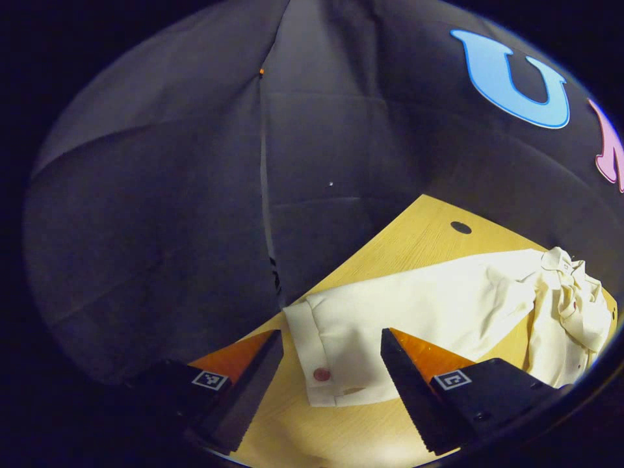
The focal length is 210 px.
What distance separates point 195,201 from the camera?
1.372 feet

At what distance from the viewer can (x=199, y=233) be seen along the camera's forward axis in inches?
17.76

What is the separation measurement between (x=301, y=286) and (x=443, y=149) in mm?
620

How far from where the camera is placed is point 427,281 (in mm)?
243

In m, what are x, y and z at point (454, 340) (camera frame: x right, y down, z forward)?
(0.152, 0.134, 0.159)

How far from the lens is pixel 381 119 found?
452mm

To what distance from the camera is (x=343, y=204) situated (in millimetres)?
626

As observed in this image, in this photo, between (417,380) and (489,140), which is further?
(489,140)

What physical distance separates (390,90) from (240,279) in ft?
2.287

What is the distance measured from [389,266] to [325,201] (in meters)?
0.342

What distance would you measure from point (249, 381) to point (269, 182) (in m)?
0.487

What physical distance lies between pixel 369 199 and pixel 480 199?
34.5 centimetres

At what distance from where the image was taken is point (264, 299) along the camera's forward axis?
59.9 cm

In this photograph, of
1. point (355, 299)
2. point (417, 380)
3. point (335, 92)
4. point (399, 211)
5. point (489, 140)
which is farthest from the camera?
point (399, 211)

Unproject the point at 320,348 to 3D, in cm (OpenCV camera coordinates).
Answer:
(0.6, 12.7, 17.5)

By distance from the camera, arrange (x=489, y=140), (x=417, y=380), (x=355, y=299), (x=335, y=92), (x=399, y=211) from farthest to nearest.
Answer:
(x=399, y=211) → (x=335, y=92) → (x=489, y=140) → (x=355, y=299) → (x=417, y=380)

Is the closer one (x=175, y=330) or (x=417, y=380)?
(x=417, y=380)

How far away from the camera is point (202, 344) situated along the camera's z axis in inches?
20.43

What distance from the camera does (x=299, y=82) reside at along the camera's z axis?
36.7cm

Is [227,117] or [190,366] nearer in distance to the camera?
[190,366]

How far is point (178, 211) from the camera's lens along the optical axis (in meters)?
0.404

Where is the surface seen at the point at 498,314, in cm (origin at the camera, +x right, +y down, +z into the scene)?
(24.1, 12.0, 17.0)

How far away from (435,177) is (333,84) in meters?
0.392
